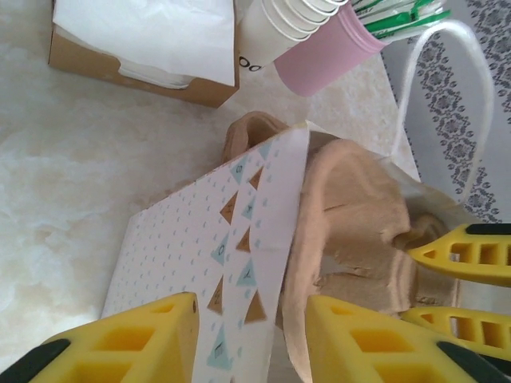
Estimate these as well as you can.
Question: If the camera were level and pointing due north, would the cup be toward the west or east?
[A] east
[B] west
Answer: A

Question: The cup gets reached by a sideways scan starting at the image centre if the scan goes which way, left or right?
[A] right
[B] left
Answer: A

